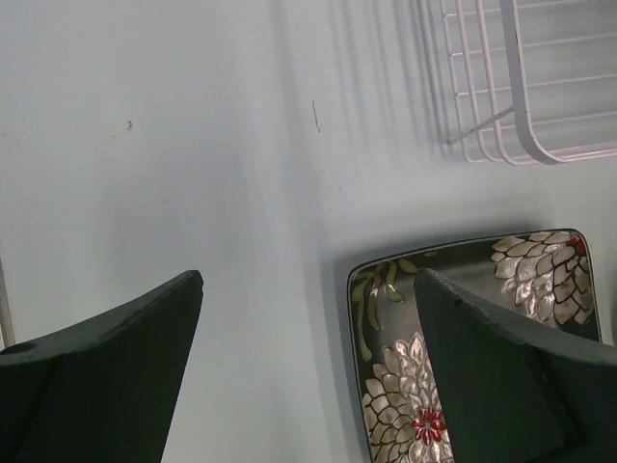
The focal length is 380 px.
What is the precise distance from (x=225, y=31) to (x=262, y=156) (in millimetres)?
100

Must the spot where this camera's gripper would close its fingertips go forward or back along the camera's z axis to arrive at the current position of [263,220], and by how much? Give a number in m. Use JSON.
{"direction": "forward", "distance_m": 0.142}

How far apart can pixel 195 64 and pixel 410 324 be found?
0.852 feet

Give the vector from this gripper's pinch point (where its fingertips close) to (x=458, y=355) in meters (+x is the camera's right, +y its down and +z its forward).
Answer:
(0.042, 0.016, -0.046)

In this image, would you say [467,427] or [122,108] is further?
[122,108]

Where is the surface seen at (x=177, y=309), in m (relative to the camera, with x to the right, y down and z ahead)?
(-0.044, 0.025, 0.125)

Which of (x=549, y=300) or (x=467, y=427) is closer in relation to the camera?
(x=467, y=427)

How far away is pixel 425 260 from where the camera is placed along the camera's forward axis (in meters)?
0.285

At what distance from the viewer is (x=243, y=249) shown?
0.291 m

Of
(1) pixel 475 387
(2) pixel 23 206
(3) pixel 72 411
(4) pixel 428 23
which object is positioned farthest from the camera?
(4) pixel 428 23

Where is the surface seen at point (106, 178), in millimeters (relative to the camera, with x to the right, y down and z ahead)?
(-154, -41, 280)

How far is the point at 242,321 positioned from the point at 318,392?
8.3 centimetres

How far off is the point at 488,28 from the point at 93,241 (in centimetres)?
35.5

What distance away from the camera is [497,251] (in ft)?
0.961

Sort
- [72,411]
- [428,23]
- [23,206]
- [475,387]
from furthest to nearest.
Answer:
1. [428,23]
2. [23,206]
3. [475,387]
4. [72,411]

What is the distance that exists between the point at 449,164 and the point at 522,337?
0.819ft

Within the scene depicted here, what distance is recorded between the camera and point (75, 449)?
75 mm

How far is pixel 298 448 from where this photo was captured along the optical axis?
298 millimetres

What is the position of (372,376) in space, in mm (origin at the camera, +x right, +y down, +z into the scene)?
(46, 108, 286)

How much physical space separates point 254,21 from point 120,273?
0.218 metres

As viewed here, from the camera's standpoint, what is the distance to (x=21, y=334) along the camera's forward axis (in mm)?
276

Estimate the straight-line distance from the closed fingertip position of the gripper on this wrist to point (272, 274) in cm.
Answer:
14.7

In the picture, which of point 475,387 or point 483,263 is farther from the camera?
point 483,263

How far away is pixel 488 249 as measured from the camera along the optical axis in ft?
0.953

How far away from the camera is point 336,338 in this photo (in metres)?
0.299

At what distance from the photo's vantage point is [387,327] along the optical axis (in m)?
0.289

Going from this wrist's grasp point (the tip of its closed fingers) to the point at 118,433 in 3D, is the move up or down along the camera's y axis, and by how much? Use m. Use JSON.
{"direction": "down", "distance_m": 0.029}
